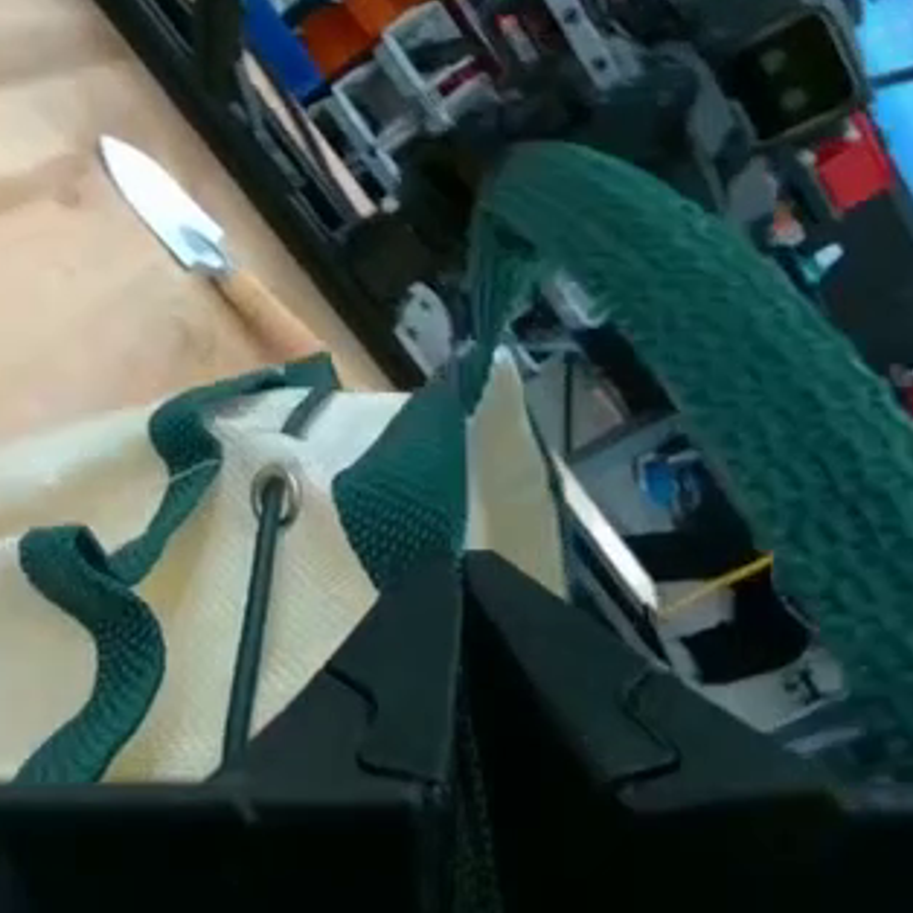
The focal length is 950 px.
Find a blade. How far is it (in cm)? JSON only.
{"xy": [190, 234], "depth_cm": 44.6}
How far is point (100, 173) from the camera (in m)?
0.42
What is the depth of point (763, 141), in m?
0.36
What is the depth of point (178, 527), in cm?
24.7
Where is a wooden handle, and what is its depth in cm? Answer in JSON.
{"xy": [286, 335], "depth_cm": 46.3}
